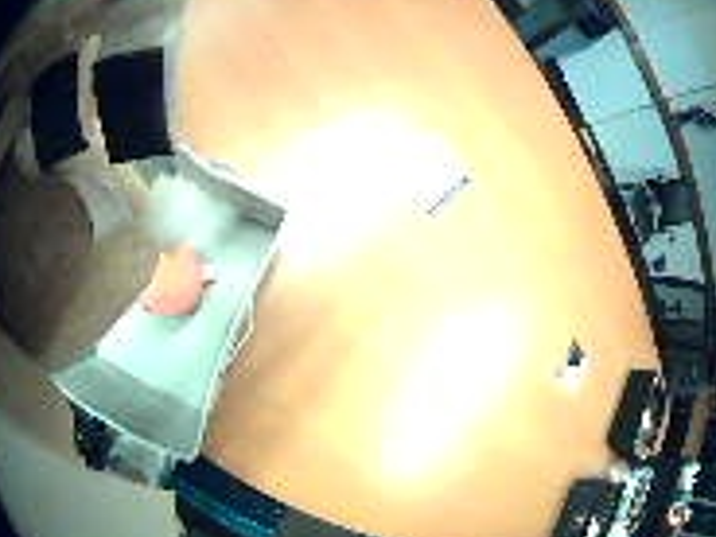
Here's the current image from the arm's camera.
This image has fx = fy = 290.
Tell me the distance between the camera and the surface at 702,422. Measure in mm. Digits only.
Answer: 1332
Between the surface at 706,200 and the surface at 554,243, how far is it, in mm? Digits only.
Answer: 2515
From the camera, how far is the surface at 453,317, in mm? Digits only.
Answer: 621
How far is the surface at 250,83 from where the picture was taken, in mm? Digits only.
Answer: 518
